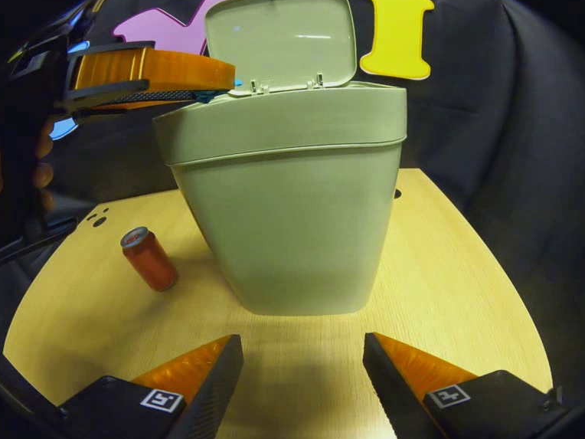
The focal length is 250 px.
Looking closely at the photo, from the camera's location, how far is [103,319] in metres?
0.31

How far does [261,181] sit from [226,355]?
0.13 meters

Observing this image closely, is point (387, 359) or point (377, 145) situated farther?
point (377, 145)

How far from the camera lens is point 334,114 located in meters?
0.13

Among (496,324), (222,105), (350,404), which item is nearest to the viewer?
(222,105)

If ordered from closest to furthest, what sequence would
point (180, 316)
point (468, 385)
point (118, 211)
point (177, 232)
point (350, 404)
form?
point (468, 385) < point (350, 404) < point (180, 316) < point (177, 232) < point (118, 211)

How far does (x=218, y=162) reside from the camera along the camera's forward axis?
160 mm

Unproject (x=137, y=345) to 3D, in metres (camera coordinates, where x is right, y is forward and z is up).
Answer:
(-0.238, 0.268, -0.210)

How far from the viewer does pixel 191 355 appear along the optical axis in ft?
0.35

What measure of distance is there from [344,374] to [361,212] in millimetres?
204

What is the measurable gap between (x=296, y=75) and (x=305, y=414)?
45.6 cm

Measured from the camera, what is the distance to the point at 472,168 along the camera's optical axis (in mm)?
526

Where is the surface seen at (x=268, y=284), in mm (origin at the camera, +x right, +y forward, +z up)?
(-26, 253, -78)

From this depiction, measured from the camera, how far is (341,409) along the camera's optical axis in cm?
18.0

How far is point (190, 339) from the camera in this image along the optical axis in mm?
280

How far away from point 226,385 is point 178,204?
607 mm

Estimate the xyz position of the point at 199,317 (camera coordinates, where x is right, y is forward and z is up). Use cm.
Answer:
(-13.7, 31.3, -15.9)

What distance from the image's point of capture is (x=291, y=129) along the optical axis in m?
0.14

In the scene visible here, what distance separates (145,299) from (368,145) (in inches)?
16.50

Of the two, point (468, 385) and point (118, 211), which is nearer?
point (468, 385)

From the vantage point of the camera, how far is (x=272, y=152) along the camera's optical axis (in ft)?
0.50

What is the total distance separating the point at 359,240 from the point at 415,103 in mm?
449

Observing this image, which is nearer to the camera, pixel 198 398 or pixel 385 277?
pixel 198 398
